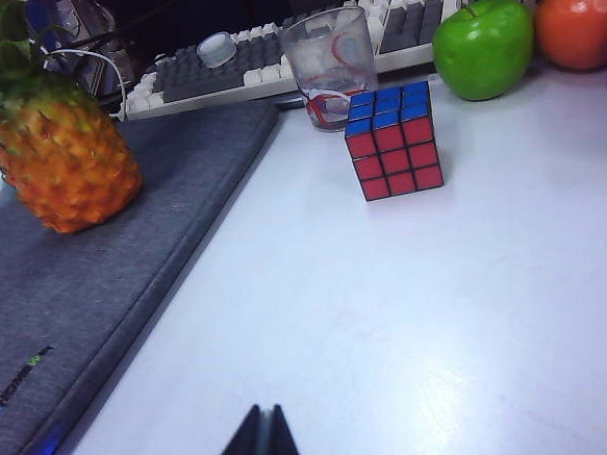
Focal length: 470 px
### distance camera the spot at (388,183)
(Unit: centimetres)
34.4 centimeters.

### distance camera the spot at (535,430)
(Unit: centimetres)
19.6 centimeters.

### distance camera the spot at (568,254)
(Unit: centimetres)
26.0 centimeters.

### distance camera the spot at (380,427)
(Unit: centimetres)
21.9 centimeters.

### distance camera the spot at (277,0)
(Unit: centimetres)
65.9 centimeters.

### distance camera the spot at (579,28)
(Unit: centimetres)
36.2 centimeters.

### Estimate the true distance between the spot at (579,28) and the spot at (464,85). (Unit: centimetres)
9.1 centimeters.

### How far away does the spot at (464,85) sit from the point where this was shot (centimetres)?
40.6 centimeters.

